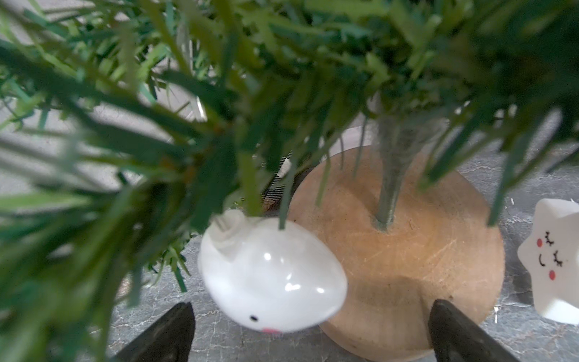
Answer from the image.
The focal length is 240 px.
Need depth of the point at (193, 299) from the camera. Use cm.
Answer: 16.9 cm
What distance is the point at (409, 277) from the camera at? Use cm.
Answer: 10.7 cm
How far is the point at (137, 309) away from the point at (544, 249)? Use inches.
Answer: 9.7 in
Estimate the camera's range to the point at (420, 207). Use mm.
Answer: 123 mm
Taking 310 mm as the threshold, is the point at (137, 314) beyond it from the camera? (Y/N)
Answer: N
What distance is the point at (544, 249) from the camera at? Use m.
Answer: 0.115 m
